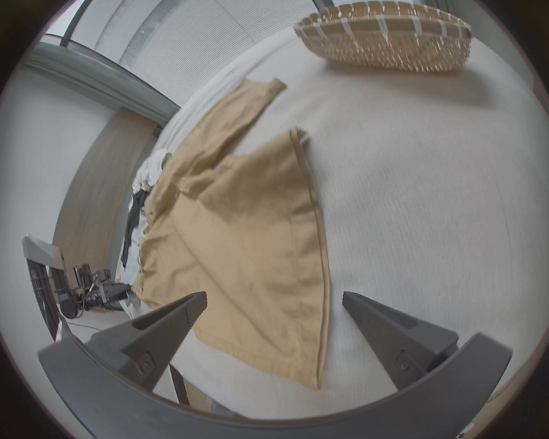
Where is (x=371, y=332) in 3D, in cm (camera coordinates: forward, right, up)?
(5.6, 5.0, -5.8)

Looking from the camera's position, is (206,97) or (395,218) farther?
(206,97)

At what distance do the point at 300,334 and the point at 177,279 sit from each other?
221 mm

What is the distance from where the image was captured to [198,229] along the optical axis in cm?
19.1

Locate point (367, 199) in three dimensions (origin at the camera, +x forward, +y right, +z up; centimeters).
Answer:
(9.5, 6.8, 1.5)

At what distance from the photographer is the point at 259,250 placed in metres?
0.137

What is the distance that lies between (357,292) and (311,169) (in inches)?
4.19

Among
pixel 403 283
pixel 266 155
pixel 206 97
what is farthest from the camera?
pixel 206 97

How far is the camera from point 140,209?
0.413 m

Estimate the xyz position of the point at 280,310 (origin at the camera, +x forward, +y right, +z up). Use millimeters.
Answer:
(112, 6, -76)

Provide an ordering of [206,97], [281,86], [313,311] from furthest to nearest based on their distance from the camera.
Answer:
[206,97], [281,86], [313,311]

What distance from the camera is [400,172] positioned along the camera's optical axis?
0.084 metres

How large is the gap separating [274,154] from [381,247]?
11.0 centimetres

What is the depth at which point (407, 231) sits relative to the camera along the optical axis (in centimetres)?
7.6

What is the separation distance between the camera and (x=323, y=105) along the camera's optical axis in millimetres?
135

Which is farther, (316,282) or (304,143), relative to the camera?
(304,143)

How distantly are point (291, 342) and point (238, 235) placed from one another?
0.113 metres

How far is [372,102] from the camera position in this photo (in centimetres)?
10.3

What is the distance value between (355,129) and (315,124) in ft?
0.144

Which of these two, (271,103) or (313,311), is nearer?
(313,311)

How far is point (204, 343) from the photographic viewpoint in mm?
148

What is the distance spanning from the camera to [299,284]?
10.6 cm

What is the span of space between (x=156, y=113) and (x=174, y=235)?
1.387 m
